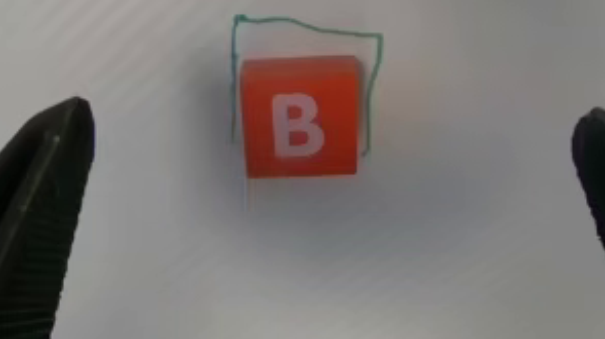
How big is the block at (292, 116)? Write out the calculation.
Actual span ~ 3.0 cm
Edge pixels: (243, 119), (360, 114)
Span in the image = sqrt((360 - 243)**2 + (119 - 114)**2) = 117 px
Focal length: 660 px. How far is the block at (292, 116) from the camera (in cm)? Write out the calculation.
Depth = focal length * actual span / span in the image = 660 * 3.0 / 117 = 16.9 cm
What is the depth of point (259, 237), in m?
0.20
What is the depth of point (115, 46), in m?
0.18
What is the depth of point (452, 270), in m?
0.20
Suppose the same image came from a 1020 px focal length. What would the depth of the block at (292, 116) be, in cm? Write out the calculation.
Depth = focal length * actual span / span in the image = 1020 * 3.0 / 117 = 26.2 cm
